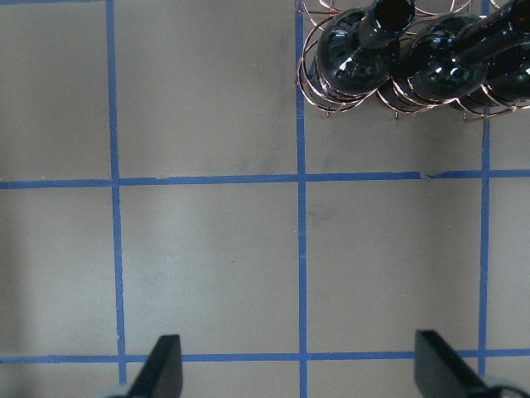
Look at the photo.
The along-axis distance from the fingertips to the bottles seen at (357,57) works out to 16.2 cm.
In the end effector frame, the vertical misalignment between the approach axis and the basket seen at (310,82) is 15.9 cm up.
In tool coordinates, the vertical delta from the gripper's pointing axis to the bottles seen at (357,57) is 15.8 cm up.
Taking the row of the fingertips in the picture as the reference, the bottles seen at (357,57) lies above it.
